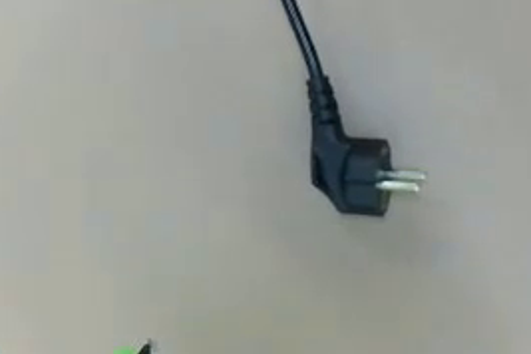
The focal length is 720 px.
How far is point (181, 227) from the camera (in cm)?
35.3
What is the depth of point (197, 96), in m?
0.36
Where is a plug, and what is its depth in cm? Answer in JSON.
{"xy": [351, 168], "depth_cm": 32.4}
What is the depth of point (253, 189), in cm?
35.3
